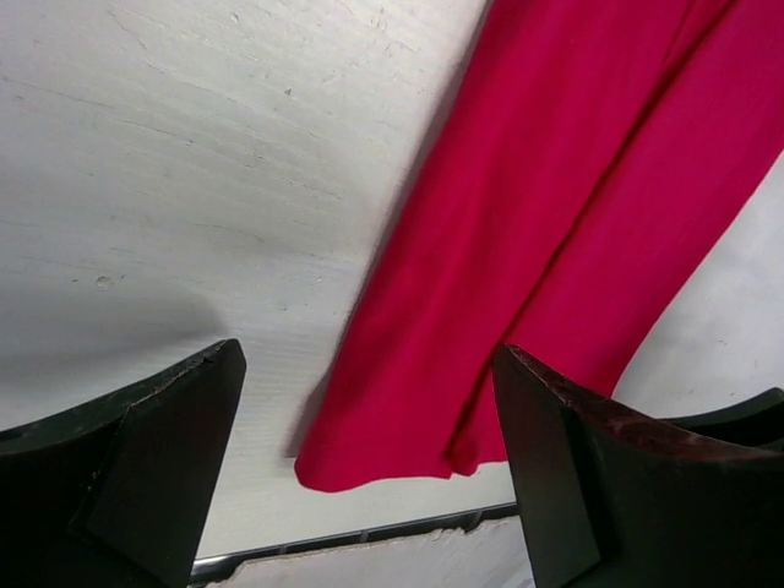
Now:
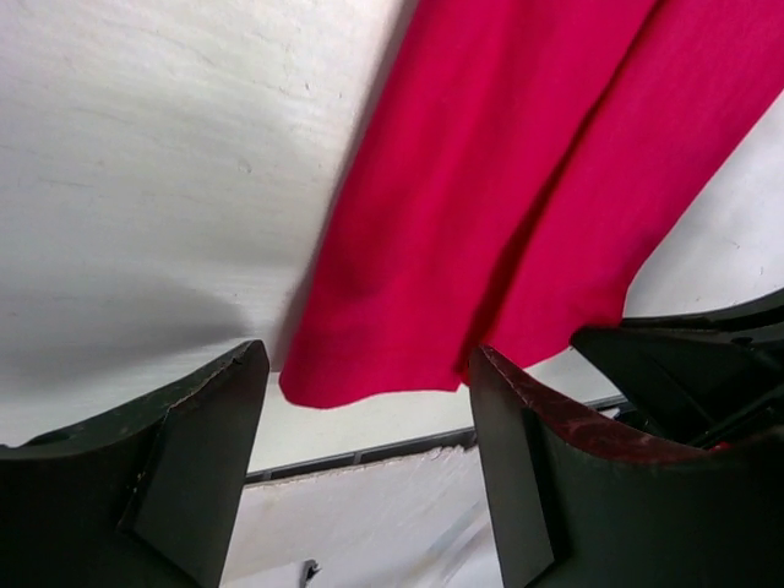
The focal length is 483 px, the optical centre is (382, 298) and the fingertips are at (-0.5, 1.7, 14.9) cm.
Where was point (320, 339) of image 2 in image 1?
[332, 430]
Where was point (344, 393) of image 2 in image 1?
[350, 479]
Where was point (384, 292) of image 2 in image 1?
[390, 384]
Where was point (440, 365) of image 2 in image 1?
[433, 453]
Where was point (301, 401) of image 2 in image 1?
[313, 485]
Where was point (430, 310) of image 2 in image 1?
[425, 407]
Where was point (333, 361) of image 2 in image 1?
[342, 449]
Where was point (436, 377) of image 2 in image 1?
[430, 464]
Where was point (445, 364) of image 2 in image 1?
[437, 452]
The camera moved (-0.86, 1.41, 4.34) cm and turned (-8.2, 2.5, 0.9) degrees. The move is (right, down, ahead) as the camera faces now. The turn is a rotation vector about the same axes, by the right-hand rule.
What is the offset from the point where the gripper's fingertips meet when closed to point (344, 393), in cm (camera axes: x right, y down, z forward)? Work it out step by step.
In image 1: (350, 479)
Lens distortion: small
Without the rotation = (350, 479) rotated by (8.2, -2.5, -0.9) degrees = (333, 405)
Disparity in y = 405 − 393 = 12 px
Pixels from centre = 405 − 298 = 107 px
Depth = (focal length × move down − pixels from centre × move ahead) / disparity = (483 × 1.41 − 107 × 4.34) / 12 = (681.03 − 464.38) / 12 = 216.65 / 12 = 18.1 cm
Right of the camera = (x − centre x) × depth / focal length = (344 − 382) × 18.1 / 483 = -1.4 cm
Down from the camera = (y − centre y) × depth / focal length = (393 − 298) × 18.1 / 483 = 3.6 cm
From the fingertips = (right, down, depth) − fingertips = (-1.4, 3.6, 18.1) − (-0.5, 1.7, 14.9) = (-0.9, 1.9, 3.2) cm
Is that point where the fingertips would close? no
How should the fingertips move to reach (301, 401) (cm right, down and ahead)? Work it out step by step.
In image 1: (313, 485)
Lens distortion: small, but the point shifts too little to triangulate reliably
Depth ≈ 17.0 cm
Right of the camera = (x − centre x) × depth / focal length = (301 − 382) × 17.0 / 483 = -2.9 cm
Down from the camera = (y − centre y) × depth / focal length = (401 − 298) × 17.0 / 483 = 3.6 cm
From the fingertips = (right, down, depth) − fingertips = (-2.9, 3.6, 17.0) − (-0.5, 1.7, 14.9) = (-2.4, 1.9, 2.1) cm
Is that point where the fingertips would close? no
